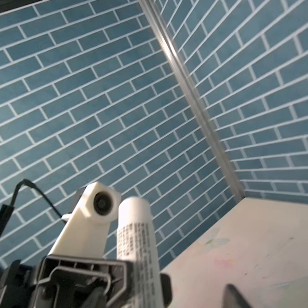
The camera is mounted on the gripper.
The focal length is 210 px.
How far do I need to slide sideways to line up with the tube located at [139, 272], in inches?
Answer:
0.4 in to the left
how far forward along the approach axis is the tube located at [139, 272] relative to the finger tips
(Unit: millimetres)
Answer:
21 mm
